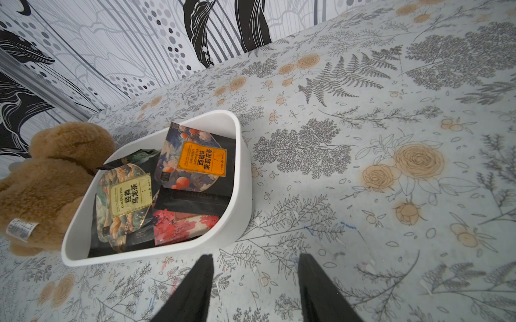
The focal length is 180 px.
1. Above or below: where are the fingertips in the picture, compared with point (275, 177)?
below
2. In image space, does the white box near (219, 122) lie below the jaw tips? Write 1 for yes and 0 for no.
0
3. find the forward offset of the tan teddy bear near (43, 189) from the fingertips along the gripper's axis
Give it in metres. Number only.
0.149
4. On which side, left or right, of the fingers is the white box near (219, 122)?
left
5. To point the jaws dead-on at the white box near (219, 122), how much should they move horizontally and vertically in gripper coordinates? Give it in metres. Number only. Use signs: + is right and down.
(-0.052, -0.021)
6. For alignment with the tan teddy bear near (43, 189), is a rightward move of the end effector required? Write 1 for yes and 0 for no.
0
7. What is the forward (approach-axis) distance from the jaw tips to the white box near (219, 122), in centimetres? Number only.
18.2
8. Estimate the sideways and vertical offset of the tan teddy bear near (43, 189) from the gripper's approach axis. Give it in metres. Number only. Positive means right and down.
(-0.305, 0.061)
